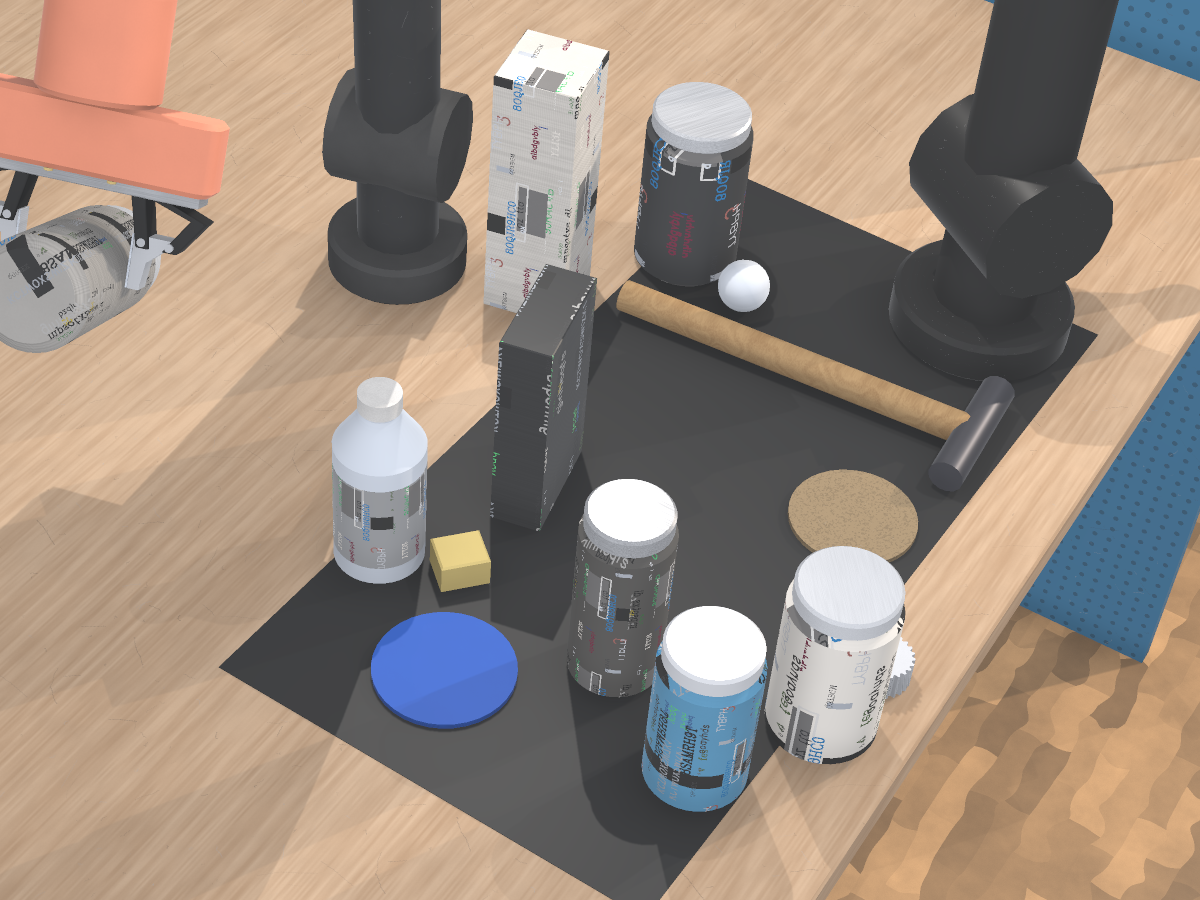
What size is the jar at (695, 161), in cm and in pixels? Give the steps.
Physical size ≈ 16.1 cm
Edges: (678, 285), (707, 83)
Size in the image = √((707 - 678)² + (285 - 83)²) = 204 px
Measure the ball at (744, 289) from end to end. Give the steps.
Physical size ≈ 4.0 cm
Edges: (744, 260), (744, 311)
Size in the image = 311 - 260 = 51 px
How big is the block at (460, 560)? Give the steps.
Physical size ≈ 3.9 cm
Edges: (432, 566), (488, 555)
Size in the image = √((488 - 432)² + (566 - 555)²) = 57 px
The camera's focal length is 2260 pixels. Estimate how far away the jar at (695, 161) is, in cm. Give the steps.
Distance = focal length · physical size / size in the image = 2260 · 16.1 / 204 = 178.4 cm
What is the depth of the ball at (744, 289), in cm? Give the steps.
Distance = focal length · physical size / size in the image = 2260 · 4.0 / 51 = 177.3 cm
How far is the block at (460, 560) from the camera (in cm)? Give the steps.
Distance = focal length · physical size / size in the image = 2260 · 3.9 / 57 = 154.6 cm
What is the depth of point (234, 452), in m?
1.64
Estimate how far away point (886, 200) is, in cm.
190.7
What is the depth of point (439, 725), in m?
1.47
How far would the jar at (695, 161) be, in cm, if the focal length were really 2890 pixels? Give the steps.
Distance = focal length · physical size / size in the image = 2890 · 16.1 / 204 = 228.1 cm
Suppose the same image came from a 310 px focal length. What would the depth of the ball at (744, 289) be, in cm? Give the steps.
Distance = focal length · physical size / size in the image = 310 · 4.0 / 51 = 24.3 cm
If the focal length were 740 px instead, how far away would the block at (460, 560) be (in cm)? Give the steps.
Distance = focal length · physical size / size in the image = 740 · 3.9 / 57 = 50.6 cm
